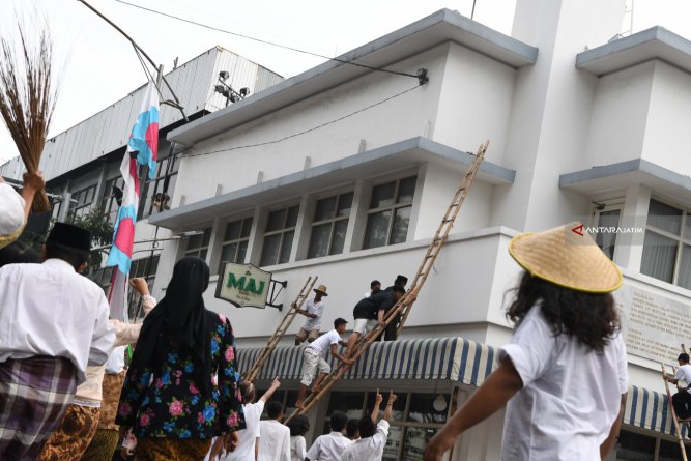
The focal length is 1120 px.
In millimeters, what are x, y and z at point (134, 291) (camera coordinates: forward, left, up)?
(22741, 4282, -1239)

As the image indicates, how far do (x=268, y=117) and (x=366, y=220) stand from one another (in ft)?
17.3

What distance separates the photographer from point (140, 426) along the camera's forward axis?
6.87m

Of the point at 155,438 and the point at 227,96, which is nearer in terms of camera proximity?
the point at 155,438

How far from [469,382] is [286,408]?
7230 mm

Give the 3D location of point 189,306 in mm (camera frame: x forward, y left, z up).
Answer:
(6927, 966, -467)

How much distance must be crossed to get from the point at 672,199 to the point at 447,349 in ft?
19.5

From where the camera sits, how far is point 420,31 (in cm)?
2065

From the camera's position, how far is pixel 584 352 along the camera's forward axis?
4.31m

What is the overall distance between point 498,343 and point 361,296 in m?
3.72

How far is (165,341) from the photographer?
23.0 feet

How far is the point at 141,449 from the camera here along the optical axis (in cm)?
692

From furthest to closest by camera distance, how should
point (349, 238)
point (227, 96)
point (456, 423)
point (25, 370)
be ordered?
point (227, 96) → point (349, 238) → point (25, 370) → point (456, 423)

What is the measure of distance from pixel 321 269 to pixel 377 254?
1928 millimetres

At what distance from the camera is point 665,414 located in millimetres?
17896

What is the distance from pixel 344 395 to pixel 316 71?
22.7 ft

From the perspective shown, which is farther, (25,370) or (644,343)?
(644,343)

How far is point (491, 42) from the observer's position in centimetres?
2072

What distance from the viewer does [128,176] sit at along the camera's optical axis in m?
15.4

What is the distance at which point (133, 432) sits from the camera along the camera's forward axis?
699 centimetres

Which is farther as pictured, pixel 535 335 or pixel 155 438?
pixel 155 438

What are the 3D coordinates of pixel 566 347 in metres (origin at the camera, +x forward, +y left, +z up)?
(4.27, -0.84, -0.45)

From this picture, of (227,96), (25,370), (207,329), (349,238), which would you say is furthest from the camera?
(227,96)
